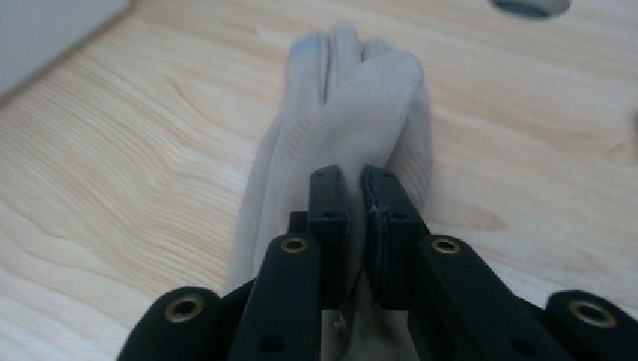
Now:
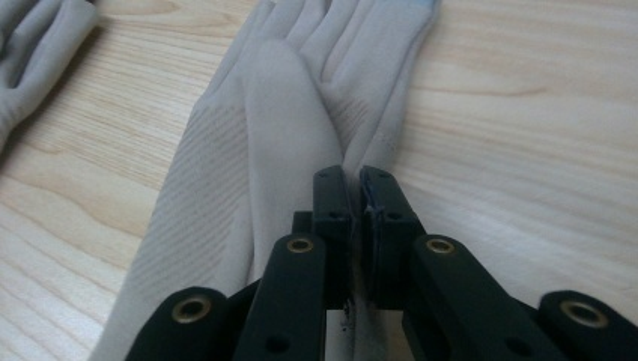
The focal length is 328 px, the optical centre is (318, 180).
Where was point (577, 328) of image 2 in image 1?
on the gripper
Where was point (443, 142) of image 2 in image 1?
out of view
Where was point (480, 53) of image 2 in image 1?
out of view
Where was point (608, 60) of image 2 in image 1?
out of view
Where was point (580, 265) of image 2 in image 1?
out of view
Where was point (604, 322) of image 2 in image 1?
on the gripper
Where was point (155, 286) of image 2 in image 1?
out of view
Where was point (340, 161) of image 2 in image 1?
moved
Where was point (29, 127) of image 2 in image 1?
out of view
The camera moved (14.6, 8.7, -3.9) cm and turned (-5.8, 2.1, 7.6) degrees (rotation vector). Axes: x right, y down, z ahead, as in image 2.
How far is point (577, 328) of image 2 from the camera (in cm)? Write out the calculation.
In image 1: it moves with the camera, so can't triangulate
Depth by eye ≈ 5.0 cm
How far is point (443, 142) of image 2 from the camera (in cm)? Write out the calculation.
In image 1: out of view, so can't triangulate
Depth by eye ≈ 12.7 cm
